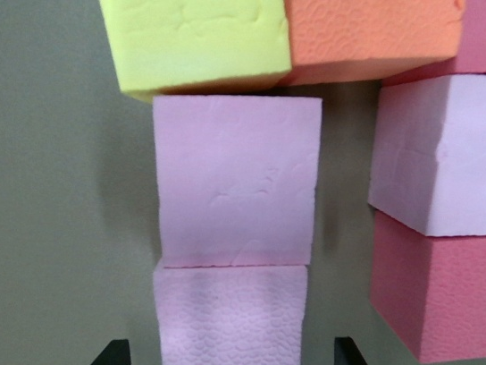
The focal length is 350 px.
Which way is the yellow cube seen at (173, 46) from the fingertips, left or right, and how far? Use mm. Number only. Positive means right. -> -16
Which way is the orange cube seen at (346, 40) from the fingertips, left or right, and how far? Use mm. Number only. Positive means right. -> 40
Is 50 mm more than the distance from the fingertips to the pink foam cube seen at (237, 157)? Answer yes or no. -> No
